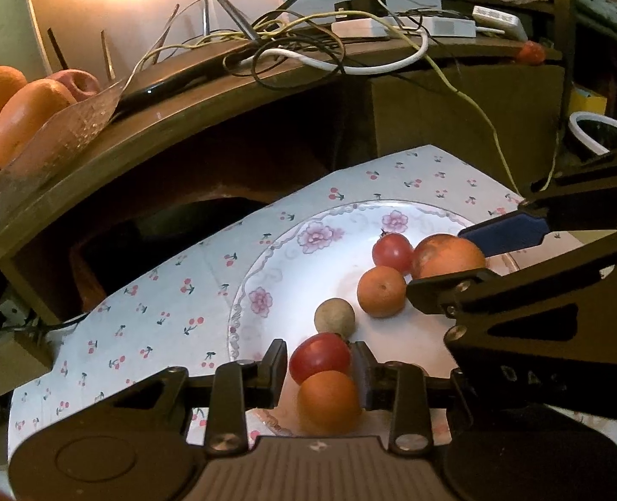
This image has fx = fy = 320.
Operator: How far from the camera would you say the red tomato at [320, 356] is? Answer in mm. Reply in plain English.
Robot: In this image, the depth of the red tomato at [320, 356] is roughly 153 mm.
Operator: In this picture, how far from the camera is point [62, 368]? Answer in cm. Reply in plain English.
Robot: In camera coordinates, point [62, 368] has a depth of 21.4 cm.
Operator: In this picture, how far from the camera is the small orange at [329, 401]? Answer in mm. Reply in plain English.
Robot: From the lens, the small orange at [329, 401] is about 127 mm away.
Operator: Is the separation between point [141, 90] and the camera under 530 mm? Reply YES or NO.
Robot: YES
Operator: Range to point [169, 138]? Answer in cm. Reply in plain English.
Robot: Point [169, 138] lies at roughly 21.4 cm from the camera.
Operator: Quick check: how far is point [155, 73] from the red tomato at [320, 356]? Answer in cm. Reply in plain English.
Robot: The straight-line distance between point [155, 73] and the red tomato at [320, 356] is 37.1 cm.
